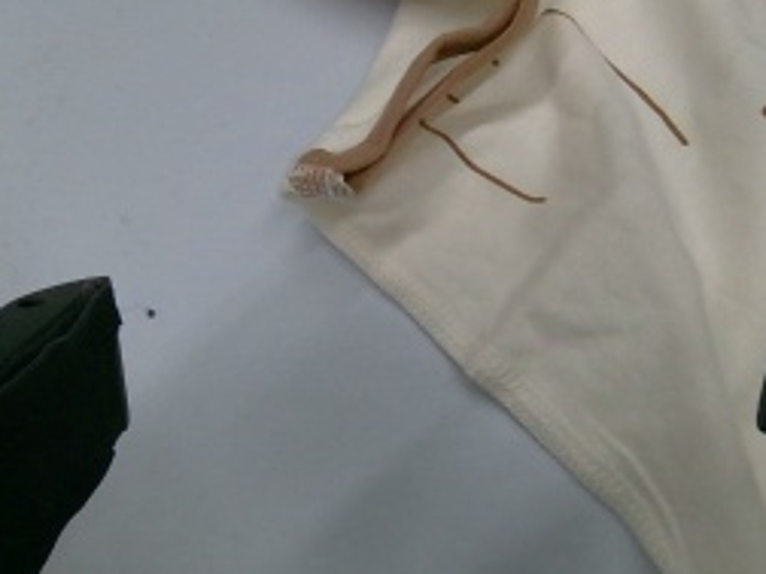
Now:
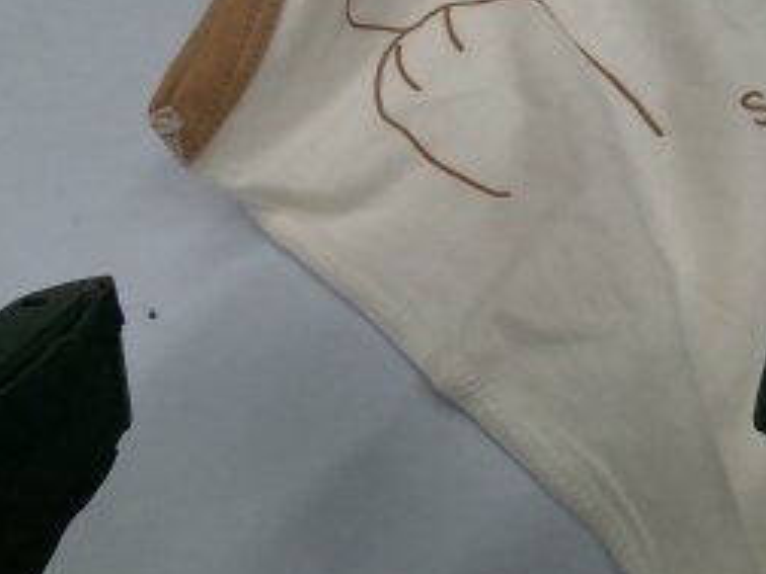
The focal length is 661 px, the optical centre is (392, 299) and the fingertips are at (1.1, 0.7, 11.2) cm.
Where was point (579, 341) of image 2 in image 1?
[608, 335]
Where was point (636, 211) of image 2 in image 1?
[662, 215]
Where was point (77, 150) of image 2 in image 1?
[127, 153]
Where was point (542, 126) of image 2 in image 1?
[574, 134]
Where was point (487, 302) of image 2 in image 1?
[521, 297]
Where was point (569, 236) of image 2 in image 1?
[600, 237]
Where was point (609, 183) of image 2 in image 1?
[639, 187]
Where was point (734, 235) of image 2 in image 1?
[755, 239]
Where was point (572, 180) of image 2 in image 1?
[604, 185]
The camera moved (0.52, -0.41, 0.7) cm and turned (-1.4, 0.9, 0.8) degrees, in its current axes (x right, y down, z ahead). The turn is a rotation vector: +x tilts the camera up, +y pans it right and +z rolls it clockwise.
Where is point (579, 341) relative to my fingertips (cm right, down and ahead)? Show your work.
In image 1: (608, 335)
Lens distortion: small
Without the rotation = (608, 335) rotated by (1.4, -0.9, -0.8) degrees = (597, 316)
Parallax in y = 316 - 341 = -25 px
Pixels from centre = 316 - 299 = 17 px
Depth = (focal length × move down - pixels from centre × move ahead) / parallax = (661 × (-0.41) - 17 × 0.7) / (-25) = (-271.01 - 11.9) / (-25) = -282.91 / (-25) = 11.3 cm
Right of the camera = (x - centre x) × depth / focal length = (579 - 392) × 11.3 / 661 = 3.2 cm
Down from the camera = (y - centre y) × depth / focal length = (341 - 299) × 11.3 / 661 = 0.7 cm
From the fingertips = (right, down, depth) - fingertips = (3.2, 0.7, 11.3) - (1.1, 0.7, 11.2) = (2.1, 0.0, 0.1) cm
Would closing now pinch that exact spot? maybe
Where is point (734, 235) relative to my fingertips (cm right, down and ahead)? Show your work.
In image 1: (755, 239)
Lens distortion: small
Without the rotation = (755, 239) rotated by (1.4, -0.9, -0.8) degrees = (742, 218)
Parallax in y = 218 - 235 = -17 px
Pixels from centre = 218 - 299 = -81 px
Depth = (focal length × move down - pixels from centre × move ahead) / parallax = (661 × (-0.41) - (-81) × 0.7) / (-17) = (-271.01 - (-56.7)) / (-17) = -214.31 / (-17) = 12.6 cm
Right of the camera = (x - centre x) × depth / focal length = (734 - 392) × 12.6 / 661 = 6.5 cm
Down from the camera = (y - centre y) × depth / focal length = (235 - 299) × 12.6 / 661 = -1.2 cm
From the fingertips = (right, down, depth) - fingertips = (6.5, -1.2, 12.6) - (1.1, 0.7, 11.2) = (5.4, -1.9, 1.4) cm
Would closing now pinch that exact spot? no
